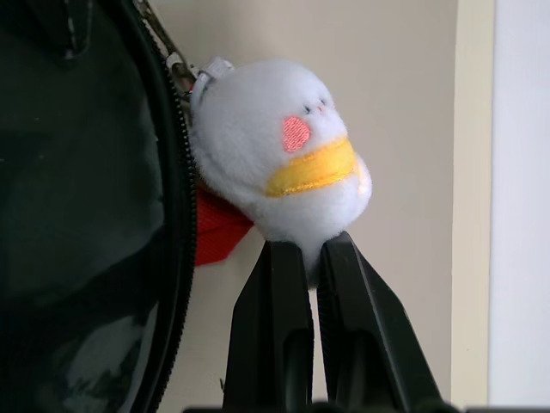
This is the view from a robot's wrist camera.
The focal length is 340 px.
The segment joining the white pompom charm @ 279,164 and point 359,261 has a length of one inch.
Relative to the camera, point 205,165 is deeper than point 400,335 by one inch.
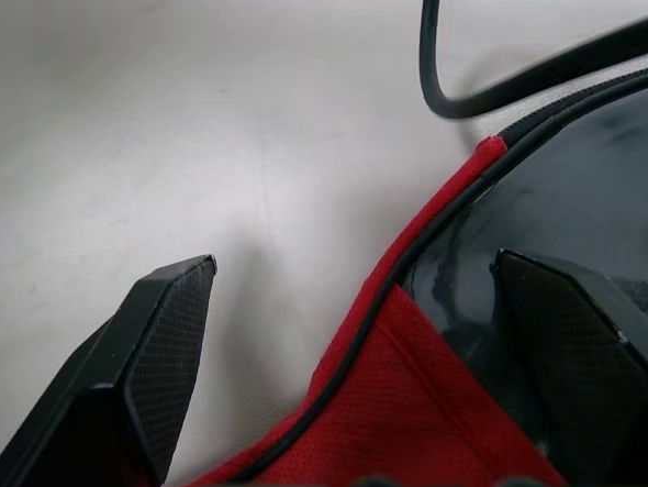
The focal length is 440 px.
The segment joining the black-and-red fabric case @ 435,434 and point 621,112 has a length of four inches.
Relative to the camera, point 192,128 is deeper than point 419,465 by three inches.
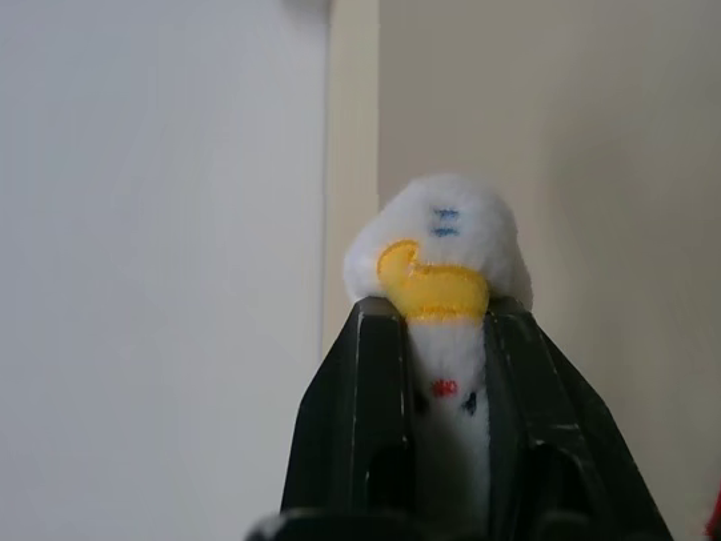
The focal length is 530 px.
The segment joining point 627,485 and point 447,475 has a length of one inch.
